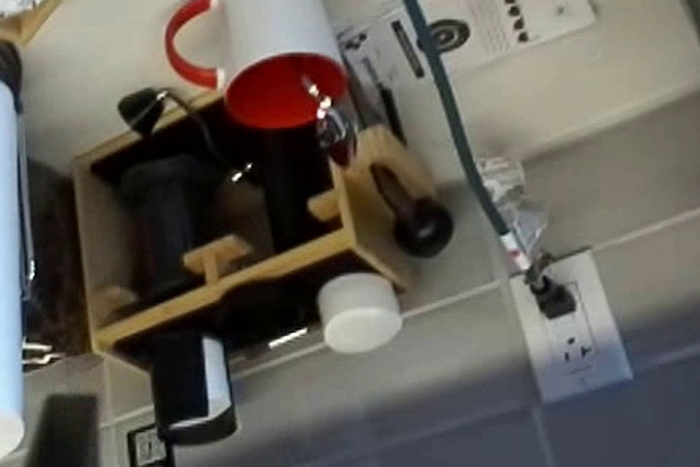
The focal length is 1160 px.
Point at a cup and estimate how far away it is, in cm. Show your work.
Location: (281, 62)
Edges: (175, 69), (328, 20)
Apparent span = √((328 − 175)² + (69 − 20)²) = 161 px
Physical span ≈ 11.9 cm
Distance = focal length × physical span ÷ apparent span = 1160 × 11.9 ÷ 161 = 85.7 cm
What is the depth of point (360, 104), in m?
0.95
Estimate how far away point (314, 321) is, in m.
0.97
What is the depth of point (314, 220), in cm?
92.4
